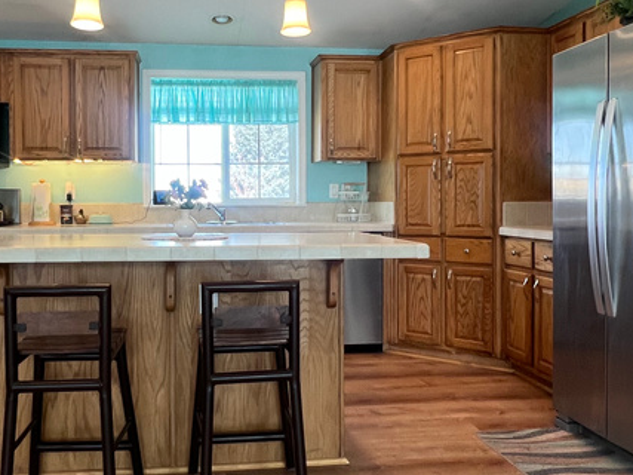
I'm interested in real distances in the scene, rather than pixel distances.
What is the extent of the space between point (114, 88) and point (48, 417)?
288cm

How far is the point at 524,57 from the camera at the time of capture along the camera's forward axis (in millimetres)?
4274

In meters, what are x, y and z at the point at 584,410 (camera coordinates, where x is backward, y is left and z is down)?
(-2.90, -1.18, 0.76)

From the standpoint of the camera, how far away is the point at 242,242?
231cm

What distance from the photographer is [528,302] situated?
12.9ft

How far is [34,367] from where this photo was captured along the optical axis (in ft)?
7.33

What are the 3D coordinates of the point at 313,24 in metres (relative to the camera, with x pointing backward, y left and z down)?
(-4.50, 0.05, -1.59)

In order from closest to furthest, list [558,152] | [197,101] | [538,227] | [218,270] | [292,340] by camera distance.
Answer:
[292,340] < [218,270] < [558,152] < [538,227] < [197,101]

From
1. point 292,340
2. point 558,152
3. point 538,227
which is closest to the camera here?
point 292,340

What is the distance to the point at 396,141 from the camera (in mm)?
4636

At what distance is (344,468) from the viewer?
259 cm

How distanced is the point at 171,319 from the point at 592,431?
6.34ft

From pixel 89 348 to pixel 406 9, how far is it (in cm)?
338

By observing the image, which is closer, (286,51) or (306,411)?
(306,411)

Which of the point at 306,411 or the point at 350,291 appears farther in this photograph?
the point at 350,291

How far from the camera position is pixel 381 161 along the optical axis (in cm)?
496

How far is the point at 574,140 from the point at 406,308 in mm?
2085

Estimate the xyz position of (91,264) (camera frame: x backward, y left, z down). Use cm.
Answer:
(-242, 93, 11)

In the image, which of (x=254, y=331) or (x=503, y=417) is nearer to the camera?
(x=254, y=331)

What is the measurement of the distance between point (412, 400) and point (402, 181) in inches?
68.3

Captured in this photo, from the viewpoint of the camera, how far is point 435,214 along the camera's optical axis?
449 cm

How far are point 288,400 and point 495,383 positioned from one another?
1.83 metres

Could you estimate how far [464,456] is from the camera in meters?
2.76
